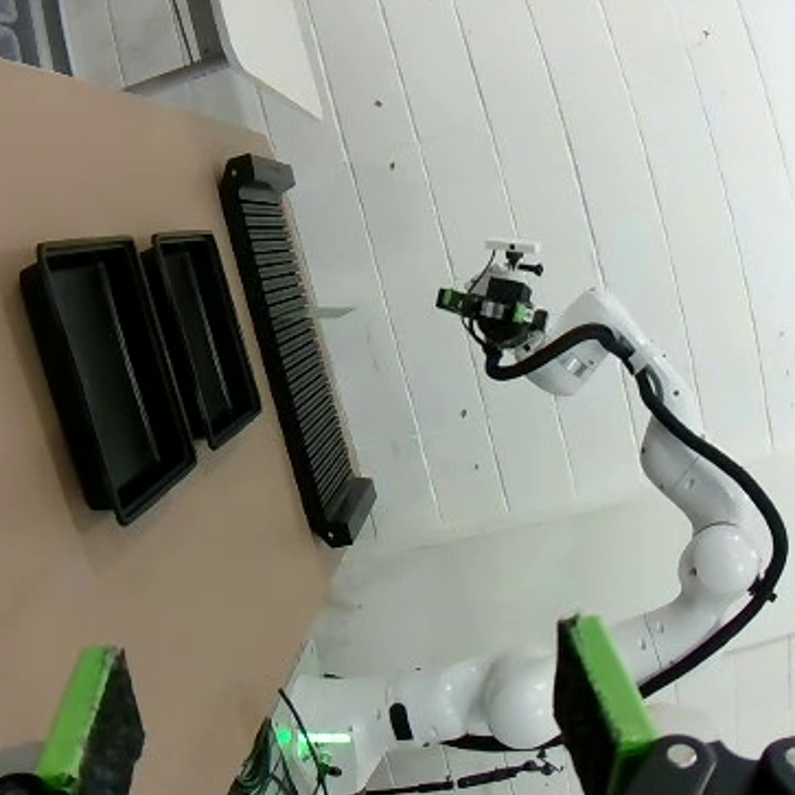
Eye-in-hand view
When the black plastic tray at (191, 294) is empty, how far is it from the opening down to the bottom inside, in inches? 0.8
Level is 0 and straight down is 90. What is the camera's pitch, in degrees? 10
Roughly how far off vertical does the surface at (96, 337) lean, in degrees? 90
